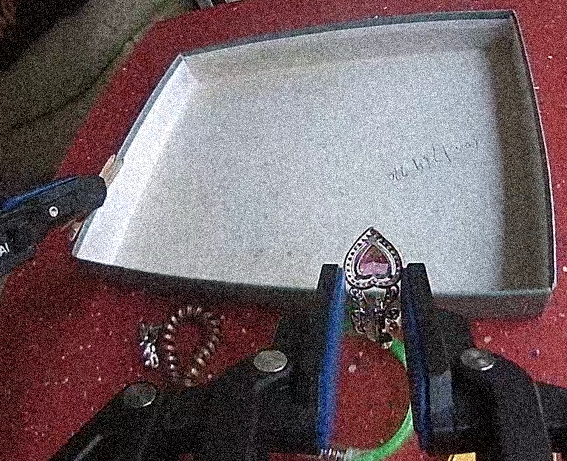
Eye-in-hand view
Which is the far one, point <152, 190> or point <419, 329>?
point <152, 190>
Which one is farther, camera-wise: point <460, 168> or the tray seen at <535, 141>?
point <460, 168>
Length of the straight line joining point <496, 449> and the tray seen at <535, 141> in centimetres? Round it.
20
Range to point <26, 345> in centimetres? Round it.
31
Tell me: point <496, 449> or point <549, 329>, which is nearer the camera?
point <496, 449>
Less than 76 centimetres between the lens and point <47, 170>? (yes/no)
No
